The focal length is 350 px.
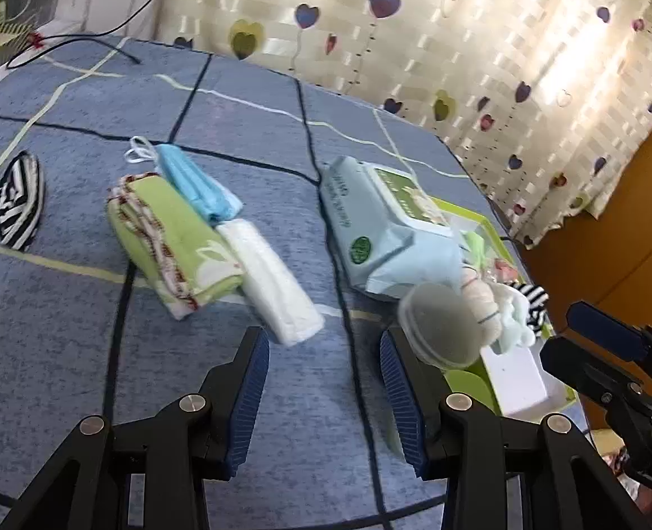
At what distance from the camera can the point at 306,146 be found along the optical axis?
0.42 m

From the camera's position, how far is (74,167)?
23.5 cm

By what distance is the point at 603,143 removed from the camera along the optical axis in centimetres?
73.0

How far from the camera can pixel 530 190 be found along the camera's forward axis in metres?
0.94

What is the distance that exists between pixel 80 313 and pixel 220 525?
149 mm

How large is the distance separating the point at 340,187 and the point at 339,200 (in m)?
0.01

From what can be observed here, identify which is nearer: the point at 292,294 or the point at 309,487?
the point at 309,487

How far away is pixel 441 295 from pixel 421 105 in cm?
63.2

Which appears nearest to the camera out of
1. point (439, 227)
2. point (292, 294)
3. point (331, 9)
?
point (292, 294)

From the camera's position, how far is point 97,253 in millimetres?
204

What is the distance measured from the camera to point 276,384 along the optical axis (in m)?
0.21

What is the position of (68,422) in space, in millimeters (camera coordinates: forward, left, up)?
(134, 138, -87)

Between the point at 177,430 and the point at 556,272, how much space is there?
1.23 meters

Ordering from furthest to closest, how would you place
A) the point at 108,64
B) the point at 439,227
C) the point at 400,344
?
the point at 108,64, the point at 439,227, the point at 400,344

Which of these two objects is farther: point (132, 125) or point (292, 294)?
point (132, 125)

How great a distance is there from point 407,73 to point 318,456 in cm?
70.3

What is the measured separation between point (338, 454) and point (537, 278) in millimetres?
1124

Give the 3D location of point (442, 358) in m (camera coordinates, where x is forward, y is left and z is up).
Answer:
(0.209, -0.075, -0.061)

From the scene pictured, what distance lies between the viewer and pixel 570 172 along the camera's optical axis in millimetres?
836

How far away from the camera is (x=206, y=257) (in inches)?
8.22

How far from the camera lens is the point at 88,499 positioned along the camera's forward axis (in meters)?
0.04

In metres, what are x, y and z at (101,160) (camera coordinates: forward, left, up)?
(0.253, 0.201, 0.092)

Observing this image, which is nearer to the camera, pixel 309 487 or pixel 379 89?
pixel 309 487
